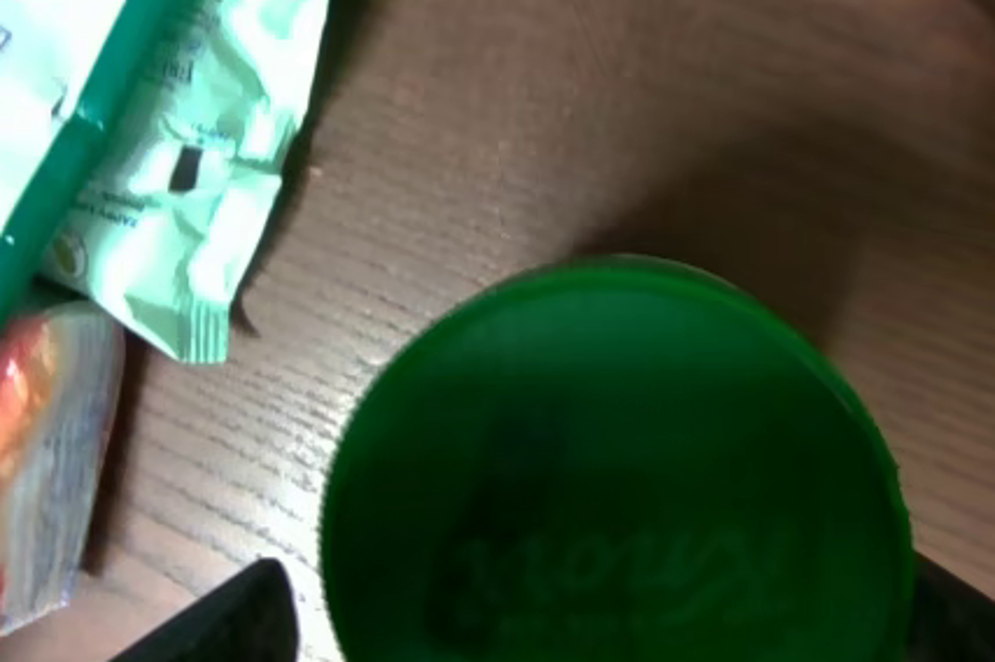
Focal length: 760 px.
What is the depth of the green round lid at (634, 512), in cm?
7.9
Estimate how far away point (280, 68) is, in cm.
14.8
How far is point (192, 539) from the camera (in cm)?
17.8
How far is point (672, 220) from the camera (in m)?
0.159
